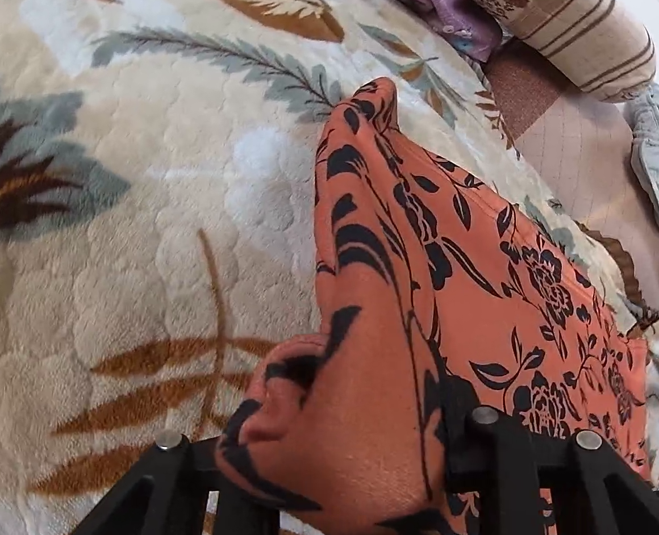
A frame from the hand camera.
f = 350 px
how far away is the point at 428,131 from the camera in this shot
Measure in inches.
10.8
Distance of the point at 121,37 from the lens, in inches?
5.8
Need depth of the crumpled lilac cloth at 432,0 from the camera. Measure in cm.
32.1
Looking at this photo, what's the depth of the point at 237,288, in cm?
13.2
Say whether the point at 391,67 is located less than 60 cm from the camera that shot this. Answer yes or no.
Yes.
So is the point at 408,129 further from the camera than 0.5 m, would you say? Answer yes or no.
No.
